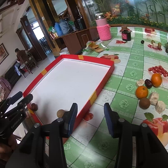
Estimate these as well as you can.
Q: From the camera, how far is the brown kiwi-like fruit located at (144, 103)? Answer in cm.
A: 12 centimetres.
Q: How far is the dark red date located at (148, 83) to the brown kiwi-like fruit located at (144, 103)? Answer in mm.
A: 61 millimetres.
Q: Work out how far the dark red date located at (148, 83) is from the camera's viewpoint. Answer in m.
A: 0.14 metres.
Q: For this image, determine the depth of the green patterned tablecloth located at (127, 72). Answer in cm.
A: 21 centimetres.
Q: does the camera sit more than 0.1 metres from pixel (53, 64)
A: Yes.
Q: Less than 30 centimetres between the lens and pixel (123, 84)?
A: Yes.
